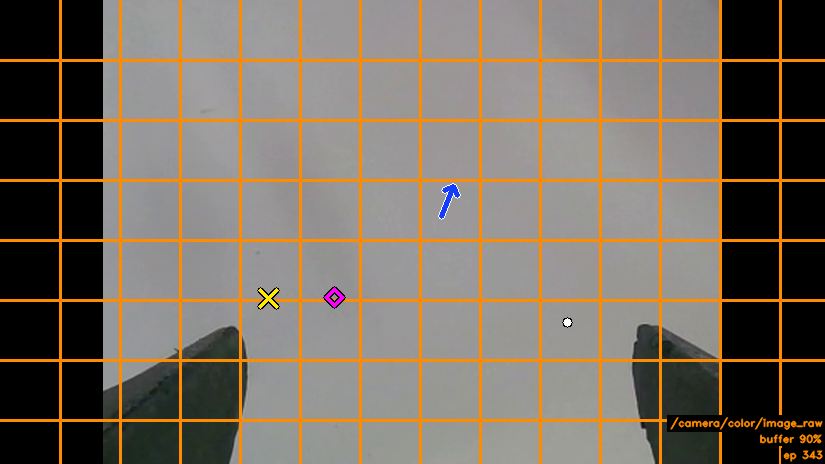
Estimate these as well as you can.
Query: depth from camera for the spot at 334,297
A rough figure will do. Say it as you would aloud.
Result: Three hundred forty-seven millimetres.
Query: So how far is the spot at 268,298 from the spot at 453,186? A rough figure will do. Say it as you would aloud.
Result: One hundred thirty millimetres.
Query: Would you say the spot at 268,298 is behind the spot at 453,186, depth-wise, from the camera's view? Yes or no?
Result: No.
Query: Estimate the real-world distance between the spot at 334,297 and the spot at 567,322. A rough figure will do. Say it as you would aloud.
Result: One hundred twenty-six millimetres.
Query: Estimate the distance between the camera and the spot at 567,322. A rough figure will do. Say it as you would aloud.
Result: Three hundred forty-nine millimetres.
